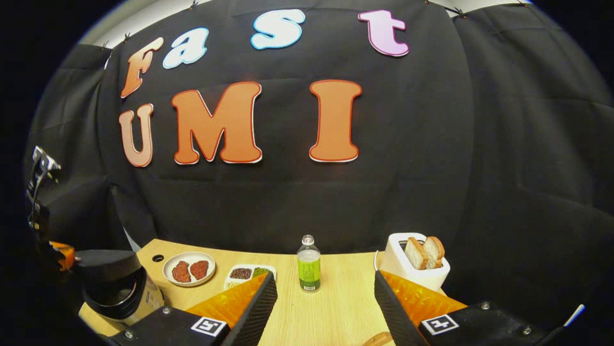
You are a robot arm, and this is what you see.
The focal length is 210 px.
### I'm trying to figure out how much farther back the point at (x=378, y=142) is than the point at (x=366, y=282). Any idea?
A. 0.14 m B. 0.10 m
A

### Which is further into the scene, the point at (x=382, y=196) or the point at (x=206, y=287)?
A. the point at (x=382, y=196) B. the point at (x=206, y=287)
A

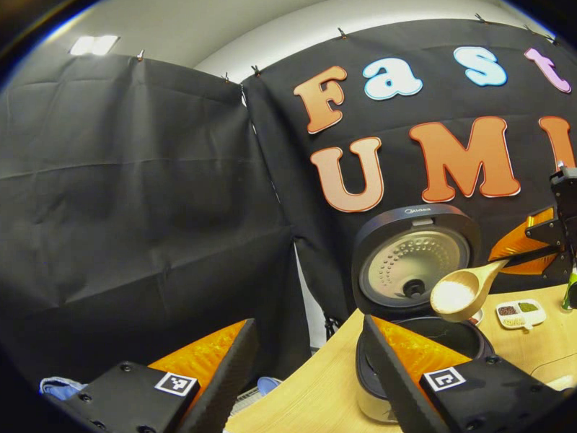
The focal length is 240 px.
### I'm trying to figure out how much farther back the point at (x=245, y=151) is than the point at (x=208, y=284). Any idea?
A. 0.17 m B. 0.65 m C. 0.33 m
C

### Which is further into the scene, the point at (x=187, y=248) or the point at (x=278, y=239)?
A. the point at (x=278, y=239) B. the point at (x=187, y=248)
A

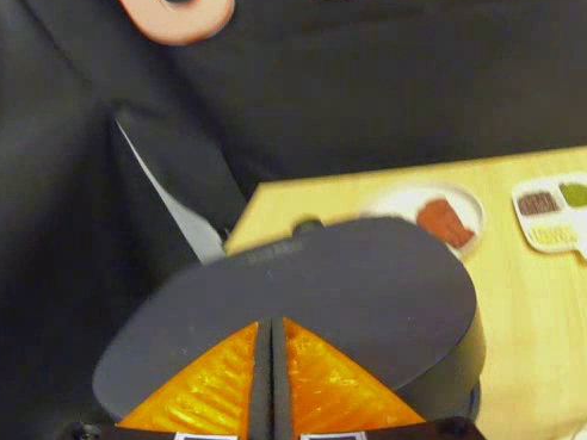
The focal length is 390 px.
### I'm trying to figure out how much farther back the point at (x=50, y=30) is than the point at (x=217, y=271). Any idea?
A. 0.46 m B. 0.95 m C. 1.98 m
A

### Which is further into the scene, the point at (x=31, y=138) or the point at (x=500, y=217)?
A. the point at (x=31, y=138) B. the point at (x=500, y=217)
A

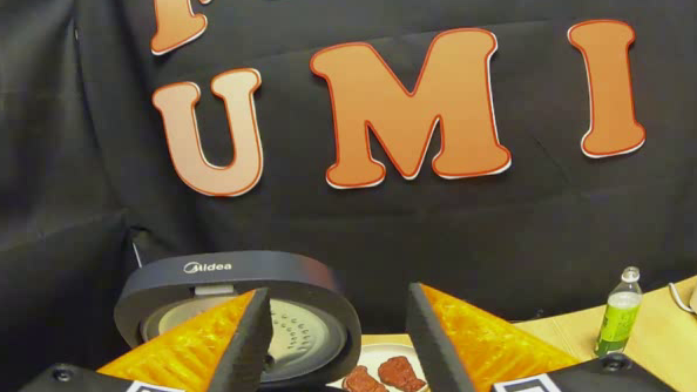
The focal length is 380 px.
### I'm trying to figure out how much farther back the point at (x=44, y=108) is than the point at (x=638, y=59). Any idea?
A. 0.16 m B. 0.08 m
A

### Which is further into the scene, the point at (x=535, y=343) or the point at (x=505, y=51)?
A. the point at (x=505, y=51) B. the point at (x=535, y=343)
A

